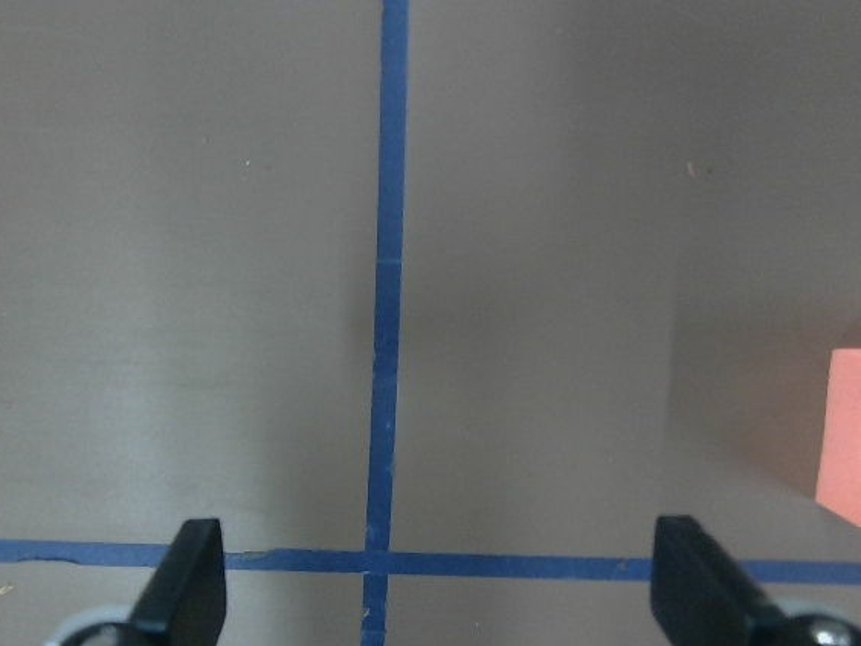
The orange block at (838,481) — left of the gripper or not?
no
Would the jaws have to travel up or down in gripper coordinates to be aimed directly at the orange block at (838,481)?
Shift down.
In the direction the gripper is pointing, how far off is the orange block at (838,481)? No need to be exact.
That'd be 12 centimeters.
